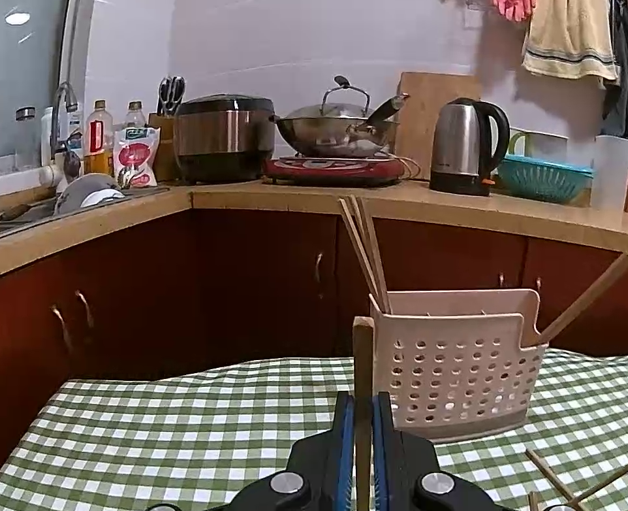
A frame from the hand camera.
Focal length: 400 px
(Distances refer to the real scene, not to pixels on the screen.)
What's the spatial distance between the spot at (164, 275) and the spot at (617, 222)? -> 990 millimeters
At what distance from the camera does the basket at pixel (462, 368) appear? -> 341 millimeters
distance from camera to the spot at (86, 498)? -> 277 millimeters
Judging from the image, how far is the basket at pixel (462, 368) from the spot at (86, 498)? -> 376 millimeters
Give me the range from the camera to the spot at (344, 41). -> 1224 millimeters
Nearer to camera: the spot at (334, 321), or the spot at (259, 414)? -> the spot at (259, 414)
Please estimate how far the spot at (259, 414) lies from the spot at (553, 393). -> 370 millimeters
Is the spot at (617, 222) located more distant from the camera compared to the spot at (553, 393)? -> yep
